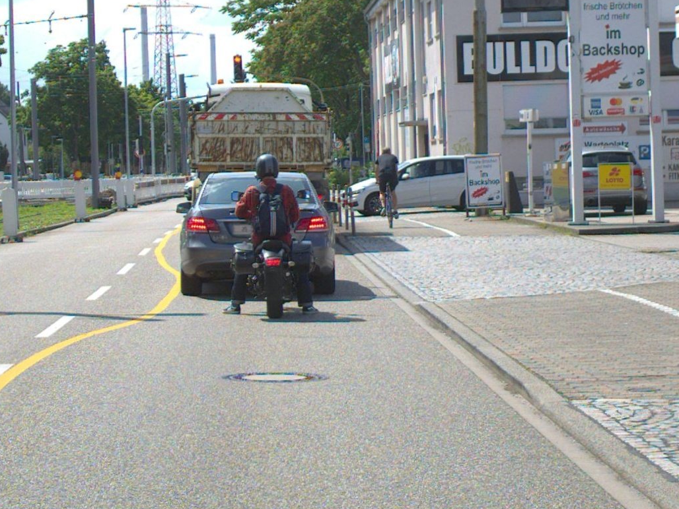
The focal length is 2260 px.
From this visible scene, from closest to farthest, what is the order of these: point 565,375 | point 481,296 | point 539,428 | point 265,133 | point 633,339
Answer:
point 539,428 → point 565,375 → point 633,339 → point 481,296 → point 265,133

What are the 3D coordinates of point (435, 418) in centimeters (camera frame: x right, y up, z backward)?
(57, -98, -1358)

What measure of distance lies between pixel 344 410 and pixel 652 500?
4.04 metres

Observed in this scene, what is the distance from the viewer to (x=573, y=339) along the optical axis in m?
18.9

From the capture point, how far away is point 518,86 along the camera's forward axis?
222ft

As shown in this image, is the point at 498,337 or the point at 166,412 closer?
the point at 166,412

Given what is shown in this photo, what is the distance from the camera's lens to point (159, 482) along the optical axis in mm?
10809

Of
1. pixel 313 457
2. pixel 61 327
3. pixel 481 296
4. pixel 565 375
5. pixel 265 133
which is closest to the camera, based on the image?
pixel 313 457

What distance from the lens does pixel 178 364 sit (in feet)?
57.5

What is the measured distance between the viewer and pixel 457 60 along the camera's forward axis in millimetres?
70894

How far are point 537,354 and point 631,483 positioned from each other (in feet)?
21.5

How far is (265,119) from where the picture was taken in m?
39.7

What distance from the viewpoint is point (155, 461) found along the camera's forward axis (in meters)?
11.5

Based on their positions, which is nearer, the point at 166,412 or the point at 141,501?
the point at 141,501

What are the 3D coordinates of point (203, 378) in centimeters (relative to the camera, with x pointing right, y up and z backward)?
(-97, -88, -1617)

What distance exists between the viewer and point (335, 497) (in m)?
10.4

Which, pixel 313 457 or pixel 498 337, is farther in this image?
pixel 498 337

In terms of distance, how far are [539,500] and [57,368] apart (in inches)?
285

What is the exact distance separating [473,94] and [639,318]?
47.1 meters

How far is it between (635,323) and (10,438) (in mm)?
8761

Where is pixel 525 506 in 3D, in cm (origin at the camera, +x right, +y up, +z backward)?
(83, -112, -1015)

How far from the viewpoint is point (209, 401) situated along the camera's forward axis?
1467 centimetres

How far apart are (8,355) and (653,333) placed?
540 centimetres
